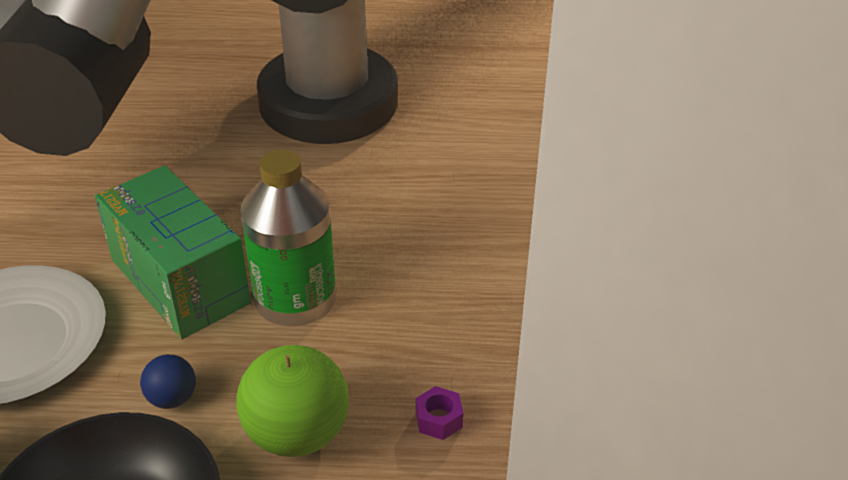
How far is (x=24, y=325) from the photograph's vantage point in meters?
0.805

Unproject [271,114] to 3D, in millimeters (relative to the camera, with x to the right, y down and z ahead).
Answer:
(-150, -123, 994)

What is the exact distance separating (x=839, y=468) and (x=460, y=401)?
473 millimetres

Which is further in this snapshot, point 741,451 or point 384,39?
point 384,39

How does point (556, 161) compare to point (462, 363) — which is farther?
point (462, 363)

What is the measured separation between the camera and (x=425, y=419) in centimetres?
72.1

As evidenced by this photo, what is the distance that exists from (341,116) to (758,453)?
28.26 inches

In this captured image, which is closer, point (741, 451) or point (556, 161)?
point (741, 451)

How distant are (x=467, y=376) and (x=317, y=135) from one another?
32.5 centimetres

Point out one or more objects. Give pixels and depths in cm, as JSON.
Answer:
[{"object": "nut", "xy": [443, 403], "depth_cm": 74.4}, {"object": "ball", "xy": [168, 381], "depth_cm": 72.3}]

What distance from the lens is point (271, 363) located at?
2.260 ft

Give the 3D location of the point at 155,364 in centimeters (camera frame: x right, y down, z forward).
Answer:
(-19.4, 9.0, 72.9)

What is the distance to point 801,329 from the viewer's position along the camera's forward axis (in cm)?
26.9

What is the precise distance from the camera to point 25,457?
677mm

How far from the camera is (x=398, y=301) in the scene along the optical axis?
0.833 metres

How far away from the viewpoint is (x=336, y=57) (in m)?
0.964

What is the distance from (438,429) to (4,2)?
1.685 ft

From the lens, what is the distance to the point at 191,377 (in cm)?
73.6
